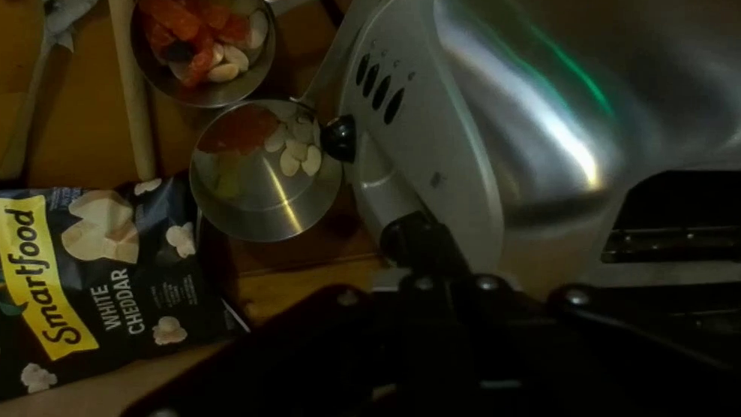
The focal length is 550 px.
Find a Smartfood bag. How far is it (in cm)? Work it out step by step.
Pixel: (61, 291)
Opposite edges: (40, 189), (92, 376)
Apparent size = sqrt((92 - 40)^2 + (376 - 189)^2) = 194 px
Actual size: about 11.3 cm
Depth = focal length * actual size / apparent size = 550 * 11.3 / 194 = 32.0 cm
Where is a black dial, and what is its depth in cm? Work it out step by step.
Pixel: (338, 139)
Opposite edges: (338, 117), (338, 160)
Apparent size = 160 - 117 = 43 px
Actual size: about 2.1 cm
Depth = focal length * actual size / apparent size = 550 * 2.1 / 43 = 26.9 cm
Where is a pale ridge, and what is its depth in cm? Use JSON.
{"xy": [386, 188], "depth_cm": 25.6}
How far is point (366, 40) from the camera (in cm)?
27.0
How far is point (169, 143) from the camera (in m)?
0.328
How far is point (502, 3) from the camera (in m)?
0.237
